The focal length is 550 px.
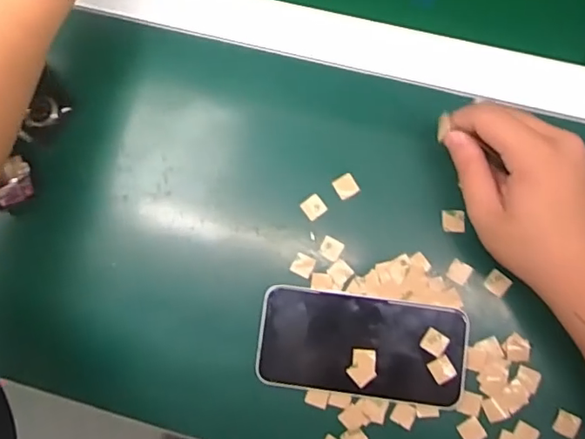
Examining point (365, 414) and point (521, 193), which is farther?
point (365, 414)

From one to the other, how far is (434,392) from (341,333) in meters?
0.077

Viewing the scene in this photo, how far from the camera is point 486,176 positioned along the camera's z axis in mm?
345

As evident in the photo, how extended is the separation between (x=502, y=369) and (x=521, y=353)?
18 millimetres

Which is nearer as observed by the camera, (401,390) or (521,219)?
(521,219)

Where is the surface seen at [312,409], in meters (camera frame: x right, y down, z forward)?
(0.015, 0.140, 0.406)

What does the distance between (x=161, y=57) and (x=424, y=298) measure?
29.7 cm

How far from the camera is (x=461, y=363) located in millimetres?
392

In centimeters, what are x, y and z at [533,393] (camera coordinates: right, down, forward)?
(17.1, 12.4, 39.2)

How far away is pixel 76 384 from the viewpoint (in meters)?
0.415

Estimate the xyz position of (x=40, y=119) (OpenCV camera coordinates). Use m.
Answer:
(-0.194, -0.077, 0.425)

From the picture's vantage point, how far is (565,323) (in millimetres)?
345

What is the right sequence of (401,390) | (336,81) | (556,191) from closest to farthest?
(556,191) → (401,390) → (336,81)

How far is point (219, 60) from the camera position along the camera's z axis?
0.487m

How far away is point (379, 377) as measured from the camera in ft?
1.288

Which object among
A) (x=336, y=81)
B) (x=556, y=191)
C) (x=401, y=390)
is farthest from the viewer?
(x=336, y=81)

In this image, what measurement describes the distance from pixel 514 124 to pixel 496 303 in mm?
143

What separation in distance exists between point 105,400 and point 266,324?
0.136m

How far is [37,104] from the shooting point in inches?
16.65

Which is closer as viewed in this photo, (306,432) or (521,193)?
(521,193)

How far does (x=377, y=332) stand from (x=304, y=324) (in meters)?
0.053

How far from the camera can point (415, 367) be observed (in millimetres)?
391

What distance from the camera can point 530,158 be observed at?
0.316 m
